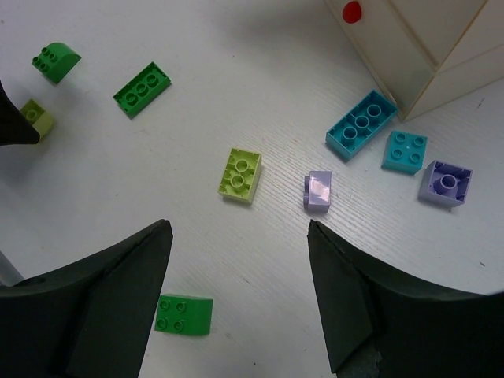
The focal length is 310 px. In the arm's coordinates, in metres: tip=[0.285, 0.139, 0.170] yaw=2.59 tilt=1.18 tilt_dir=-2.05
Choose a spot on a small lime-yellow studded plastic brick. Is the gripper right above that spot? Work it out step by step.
Small lime-yellow studded plastic brick: pixel (240, 177)
Spot straight below the gripper: (271, 255)
Offset right in the image ≈ -0.028 m
Offset up in the image ≈ 0.074 m
Image right, in the arm's axes = (cos(yaw), sin(yaw)) = (cos(2.59), sin(2.59)) = (-0.852, 0.524)
Image up, in the arm's axes = (-sin(yaw), cos(yaw)) = (-0.524, -0.852)
Move = offset right · image right + offset up · image up = -0.028 · (-0.852, 0.524) + 0.074 · (-0.524, -0.852) = (-0.015, -0.078) m
Goal = tip + move = (0.285, 0.139) + (-0.015, -0.078) = (0.270, 0.061) m
Distance to move = √((-0.015)² + (-0.078)²) = 0.079 m
Lined up (within 0.02 m)? 0.079 ≥ 0.02, so no
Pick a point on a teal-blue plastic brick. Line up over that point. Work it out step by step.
Teal-blue plastic brick: pixel (349, 135)
Spot straight below the gripper: (271, 255)
Offset right in the image ≈ 0.079 m
Offset up in the image ≈ 0.114 m
Image right, in the arm's axes = (cos(yaw), sin(yaw)) = (cos(2.59), sin(2.59)) = (-0.852, 0.524)
Image up, in the arm's axes = (-sin(yaw), cos(yaw)) = (-0.524, -0.852)
Move = offset right · image right + offset up · image up = 0.079 · (-0.852, 0.524) + 0.114 · (-0.524, -0.852) = (-0.127, -0.056) m
Goal = tip + move = (0.285, 0.139) + (-0.127, -0.056) = (0.158, 0.083) m
Distance to move = √((-0.127)² + (-0.056)²) = 0.139 m
Lined up to begin with (within 0.02 m)? 0.139 ≥ 0.02, so no
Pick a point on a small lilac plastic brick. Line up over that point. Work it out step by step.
Small lilac plastic brick: pixel (317, 183)
Spot straight below the gripper: (271, 255)
Offset right in the image ≈ 0.045 m
Offset up in the image ≈ 0.061 m
Image right, in the arm's axes = (cos(yaw), sin(yaw)) = (cos(2.59), sin(2.59)) = (-0.852, 0.524)
Image up, in the arm's axes = (-sin(yaw), cos(yaw)) = (-0.524, -0.852)
Move = offset right · image right + offset up · image up = 0.045 · (-0.852, 0.524) + 0.061 · (-0.524, -0.852) = (-0.070, -0.028) m
Goal = tip + move = (0.285, 0.139) + (-0.070, -0.028) = (0.215, 0.111) m
Distance to move = √((-0.070)² + (-0.028)²) = 0.075 m
Lined up to begin with (within 0.02 m)? 0.075 ≥ 0.02, so no
